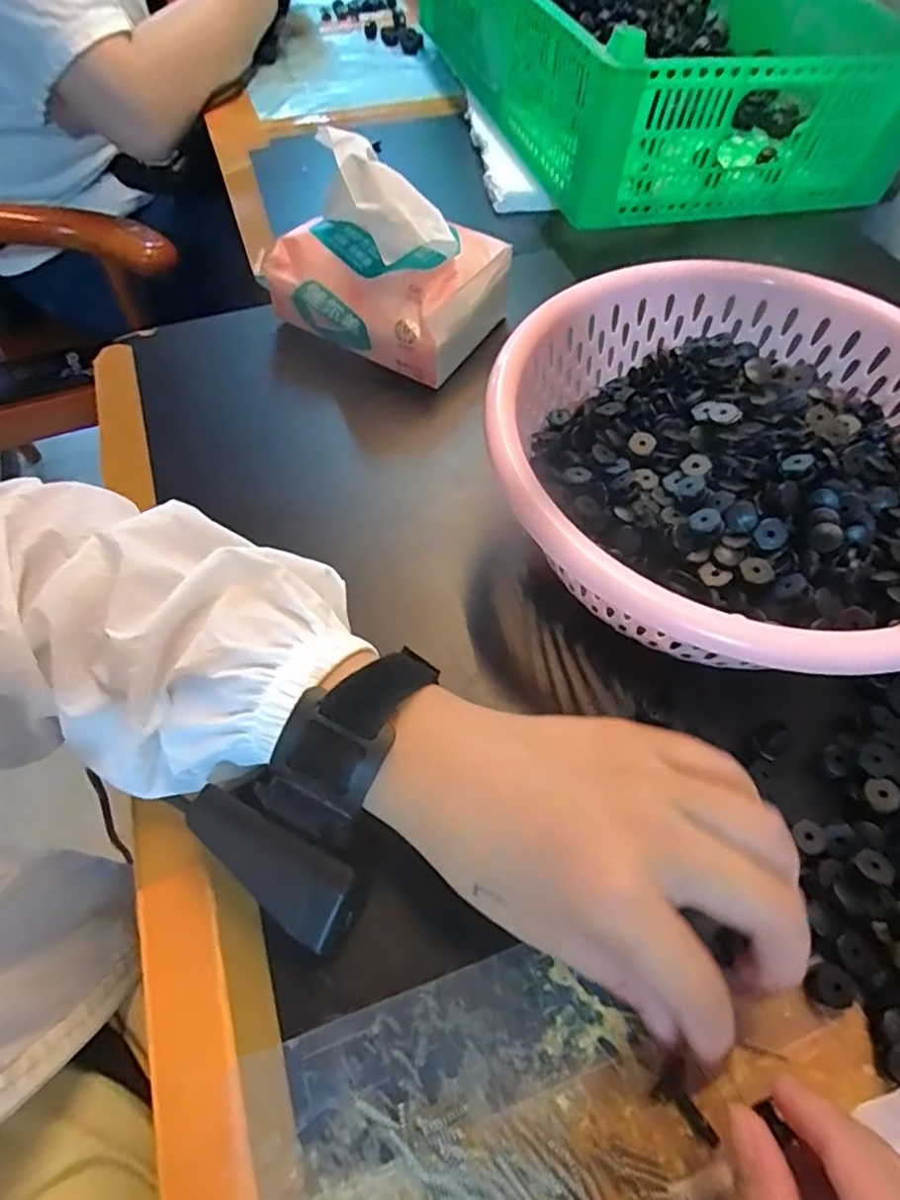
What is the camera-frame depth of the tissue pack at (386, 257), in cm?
37.9
